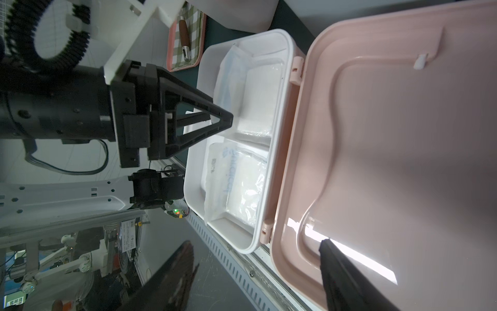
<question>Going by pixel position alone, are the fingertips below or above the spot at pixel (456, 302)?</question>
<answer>above</answer>
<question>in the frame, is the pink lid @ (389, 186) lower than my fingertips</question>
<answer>no</answer>
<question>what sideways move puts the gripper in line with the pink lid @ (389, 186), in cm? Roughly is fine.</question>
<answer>right by 11</answer>
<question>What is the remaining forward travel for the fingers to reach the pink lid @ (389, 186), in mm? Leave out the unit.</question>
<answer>52</answer>
